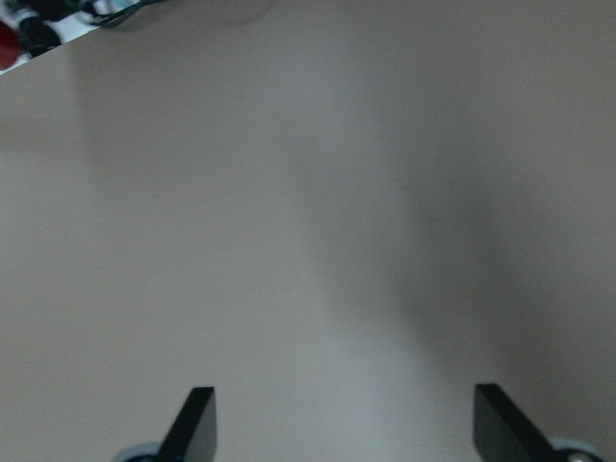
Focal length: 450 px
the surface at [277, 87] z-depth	499 mm
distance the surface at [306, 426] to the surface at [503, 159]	310 mm
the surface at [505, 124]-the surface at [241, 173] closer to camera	the surface at [505, 124]
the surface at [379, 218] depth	444 mm
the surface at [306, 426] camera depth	418 mm
